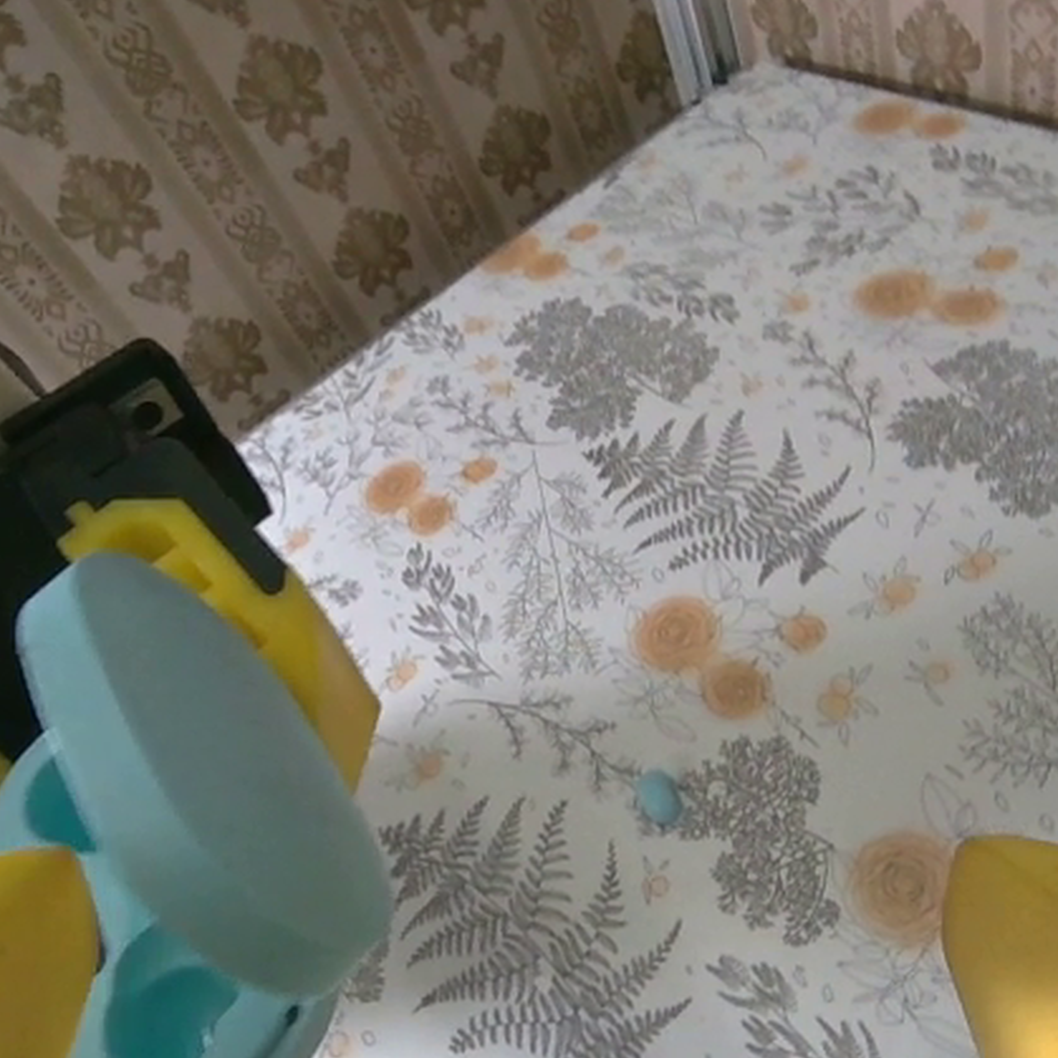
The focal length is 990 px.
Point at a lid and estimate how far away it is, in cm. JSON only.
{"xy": [195, 771], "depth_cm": 9.4}
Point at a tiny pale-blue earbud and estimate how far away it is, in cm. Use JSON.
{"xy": [657, 796], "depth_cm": 39.8}
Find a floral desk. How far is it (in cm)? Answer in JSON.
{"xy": [1006, 420], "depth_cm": 46.3}
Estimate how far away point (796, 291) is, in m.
0.58
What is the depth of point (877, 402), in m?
0.50
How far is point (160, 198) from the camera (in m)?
0.67
